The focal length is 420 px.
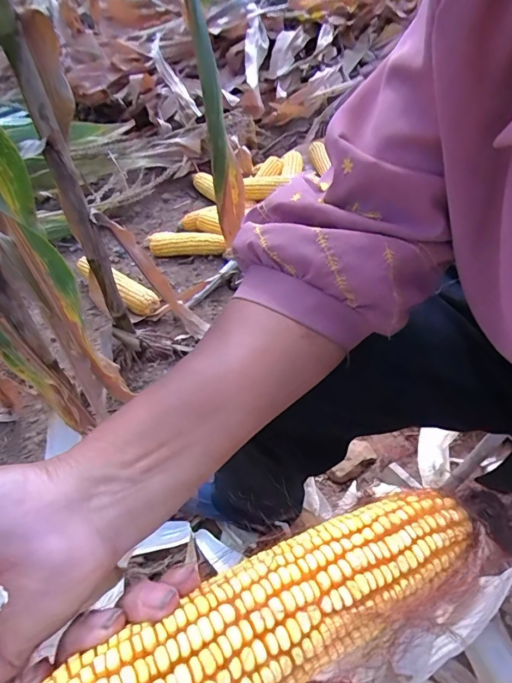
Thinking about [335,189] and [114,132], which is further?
[114,132]

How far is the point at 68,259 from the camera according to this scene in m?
1.070

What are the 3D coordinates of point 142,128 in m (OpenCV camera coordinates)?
(-0.353, -0.664, 1.317)

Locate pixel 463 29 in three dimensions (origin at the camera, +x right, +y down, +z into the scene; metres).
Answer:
(0.085, -0.127, 0.173)

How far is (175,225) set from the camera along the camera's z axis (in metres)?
1.137

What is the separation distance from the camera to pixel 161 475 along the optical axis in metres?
0.191

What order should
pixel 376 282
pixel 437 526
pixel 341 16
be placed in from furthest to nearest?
pixel 341 16
pixel 376 282
pixel 437 526

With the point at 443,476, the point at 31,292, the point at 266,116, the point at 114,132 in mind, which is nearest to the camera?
the point at 31,292

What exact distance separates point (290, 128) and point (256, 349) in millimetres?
1422

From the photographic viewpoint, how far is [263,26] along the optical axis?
1.420m

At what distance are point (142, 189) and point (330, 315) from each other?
1.090m

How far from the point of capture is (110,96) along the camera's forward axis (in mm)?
1378

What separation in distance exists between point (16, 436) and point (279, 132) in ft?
3.949

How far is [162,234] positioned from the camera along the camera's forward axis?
107.6 cm

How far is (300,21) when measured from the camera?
63.71 inches

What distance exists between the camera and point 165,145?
4.106ft

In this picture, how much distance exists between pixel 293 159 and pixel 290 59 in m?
0.593

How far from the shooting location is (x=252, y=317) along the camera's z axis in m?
0.248

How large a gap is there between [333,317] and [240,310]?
0.184ft

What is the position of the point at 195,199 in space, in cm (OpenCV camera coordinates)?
(-17.8, -41.6, 123.9)

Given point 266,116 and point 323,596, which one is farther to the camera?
point 266,116

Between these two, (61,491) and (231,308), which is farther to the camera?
(231,308)

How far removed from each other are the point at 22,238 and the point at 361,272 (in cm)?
39.9
